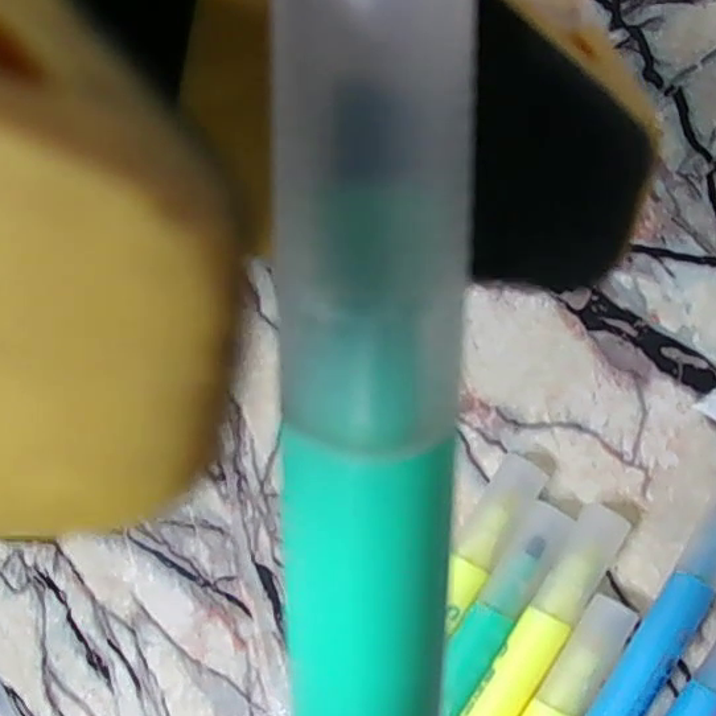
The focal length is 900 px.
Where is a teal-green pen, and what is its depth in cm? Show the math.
Position in the image: (366, 625)
Edge pixels: (280, 465), (453, 465)
Apparent span = 453 - 280 = 173 px
Actual span ~ 1.3 cm
Distance = focal length * actual span / apparent span = 900 * 1.3 / 173 = 6.8 cm
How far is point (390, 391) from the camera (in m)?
0.063
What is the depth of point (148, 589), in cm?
31.1
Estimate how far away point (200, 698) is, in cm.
28.2
